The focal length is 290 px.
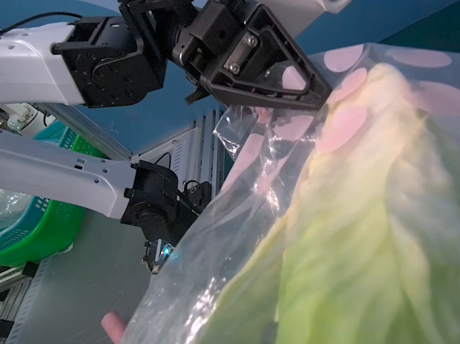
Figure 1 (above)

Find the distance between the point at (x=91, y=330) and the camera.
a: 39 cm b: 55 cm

b

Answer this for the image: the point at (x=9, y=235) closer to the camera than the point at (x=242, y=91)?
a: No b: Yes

a

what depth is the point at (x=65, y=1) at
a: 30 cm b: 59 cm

b

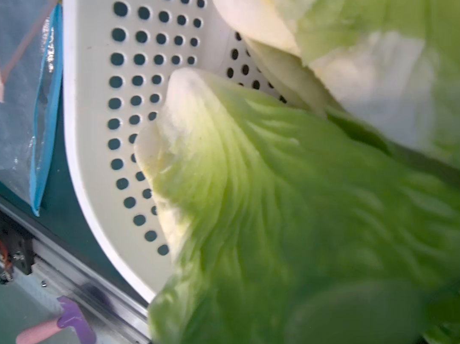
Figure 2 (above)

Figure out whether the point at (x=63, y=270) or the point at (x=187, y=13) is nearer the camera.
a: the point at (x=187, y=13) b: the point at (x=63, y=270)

a

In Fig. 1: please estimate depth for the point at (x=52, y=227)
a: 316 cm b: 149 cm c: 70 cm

c

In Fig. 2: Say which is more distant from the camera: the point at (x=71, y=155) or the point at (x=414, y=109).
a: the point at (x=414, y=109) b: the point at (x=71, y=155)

b

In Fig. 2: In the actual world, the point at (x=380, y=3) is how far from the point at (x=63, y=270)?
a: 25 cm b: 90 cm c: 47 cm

c

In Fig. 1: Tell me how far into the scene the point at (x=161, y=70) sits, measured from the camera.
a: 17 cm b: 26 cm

b

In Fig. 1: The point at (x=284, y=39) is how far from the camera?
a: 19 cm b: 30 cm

a

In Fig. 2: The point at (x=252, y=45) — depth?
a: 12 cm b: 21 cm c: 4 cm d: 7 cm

a

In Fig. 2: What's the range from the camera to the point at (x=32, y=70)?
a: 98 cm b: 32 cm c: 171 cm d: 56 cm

b

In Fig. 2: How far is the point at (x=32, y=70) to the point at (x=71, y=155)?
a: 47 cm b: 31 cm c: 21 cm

c

